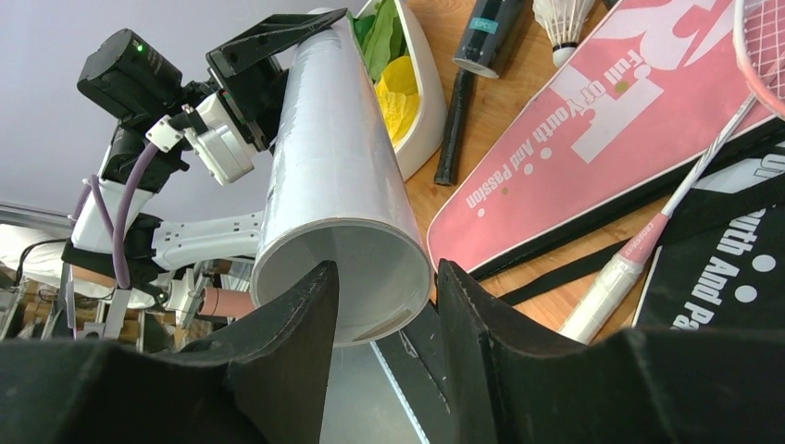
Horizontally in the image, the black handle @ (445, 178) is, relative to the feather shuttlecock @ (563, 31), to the left.
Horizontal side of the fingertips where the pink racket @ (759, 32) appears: right
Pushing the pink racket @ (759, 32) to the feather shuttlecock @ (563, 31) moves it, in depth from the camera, farther
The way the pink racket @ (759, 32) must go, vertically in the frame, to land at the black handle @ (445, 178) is down.
